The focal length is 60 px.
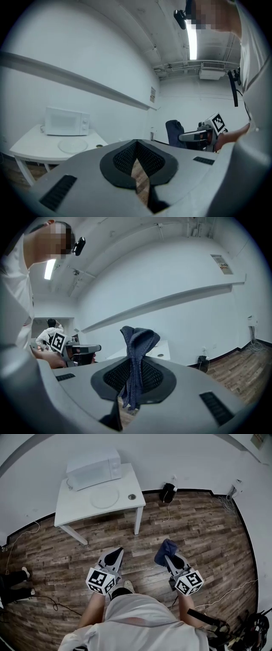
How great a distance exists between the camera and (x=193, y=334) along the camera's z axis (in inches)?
36.84

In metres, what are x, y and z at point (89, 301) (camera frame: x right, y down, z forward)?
(-1.611, -0.821, 1.908)

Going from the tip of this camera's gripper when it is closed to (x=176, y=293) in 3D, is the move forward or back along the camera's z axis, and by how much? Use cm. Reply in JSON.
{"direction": "forward", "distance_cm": 79.4}

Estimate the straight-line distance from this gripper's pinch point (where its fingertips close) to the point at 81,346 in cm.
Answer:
19.7

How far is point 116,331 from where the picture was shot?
1.645 meters

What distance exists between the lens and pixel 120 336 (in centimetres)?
160.2

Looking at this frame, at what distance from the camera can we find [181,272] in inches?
32.46

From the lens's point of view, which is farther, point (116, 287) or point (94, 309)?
point (94, 309)

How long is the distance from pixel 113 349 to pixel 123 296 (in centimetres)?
145.1

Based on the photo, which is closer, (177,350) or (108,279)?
(177,350)

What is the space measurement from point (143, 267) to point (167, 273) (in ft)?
1.747

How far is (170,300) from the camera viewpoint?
1086 mm

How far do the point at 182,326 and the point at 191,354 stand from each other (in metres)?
0.594

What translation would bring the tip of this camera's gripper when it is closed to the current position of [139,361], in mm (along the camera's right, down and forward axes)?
(13, 2, -21)

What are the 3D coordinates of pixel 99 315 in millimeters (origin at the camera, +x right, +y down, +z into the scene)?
(-1005, -262, 1669)

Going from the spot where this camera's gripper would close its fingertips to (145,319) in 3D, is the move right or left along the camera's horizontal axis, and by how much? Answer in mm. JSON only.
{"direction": "right", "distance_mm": 211}

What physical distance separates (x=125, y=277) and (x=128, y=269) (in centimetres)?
25.9

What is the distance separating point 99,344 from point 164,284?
2.462 meters

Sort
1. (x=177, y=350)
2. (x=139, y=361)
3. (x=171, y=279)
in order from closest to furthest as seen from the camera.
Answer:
(x=139, y=361) → (x=171, y=279) → (x=177, y=350)

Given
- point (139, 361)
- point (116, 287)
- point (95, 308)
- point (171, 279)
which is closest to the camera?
point (139, 361)

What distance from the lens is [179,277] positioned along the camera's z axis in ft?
2.796

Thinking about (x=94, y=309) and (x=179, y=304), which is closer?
(x=179, y=304)

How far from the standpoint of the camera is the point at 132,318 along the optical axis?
144.3cm

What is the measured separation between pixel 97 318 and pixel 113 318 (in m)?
0.494

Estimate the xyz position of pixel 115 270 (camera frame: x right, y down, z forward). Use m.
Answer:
(-0.566, -1.464, 1.411)

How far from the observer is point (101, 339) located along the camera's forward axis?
1954 millimetres

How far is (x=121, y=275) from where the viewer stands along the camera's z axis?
4.362 feet
